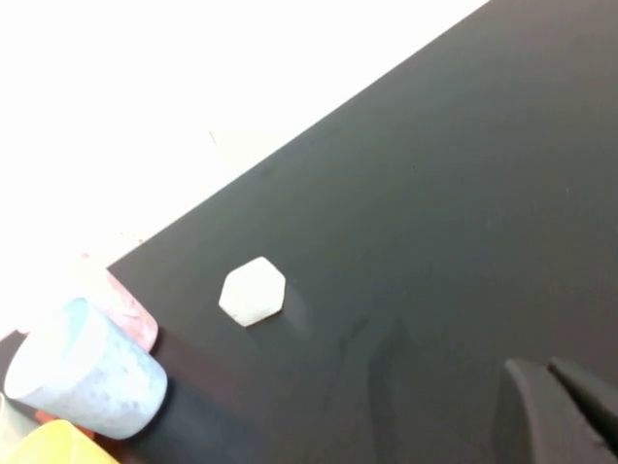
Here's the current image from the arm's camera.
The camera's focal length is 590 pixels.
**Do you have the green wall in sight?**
No

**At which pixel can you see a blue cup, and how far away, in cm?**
<89, 372>, 36.4 centimeters

